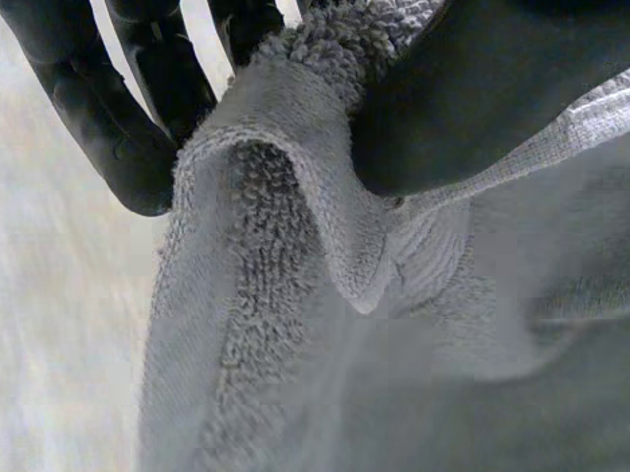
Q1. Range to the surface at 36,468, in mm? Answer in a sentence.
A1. The surface at 36,468 is at a depth of 524 mm.

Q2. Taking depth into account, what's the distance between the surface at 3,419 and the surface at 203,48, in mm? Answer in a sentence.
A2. The real-world distance between the surface at 3,419 and the surface at 203,48 is approximately 432 mm.

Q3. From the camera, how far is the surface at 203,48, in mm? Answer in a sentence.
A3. The surface at 203,48 sits 566 mm from the camera.

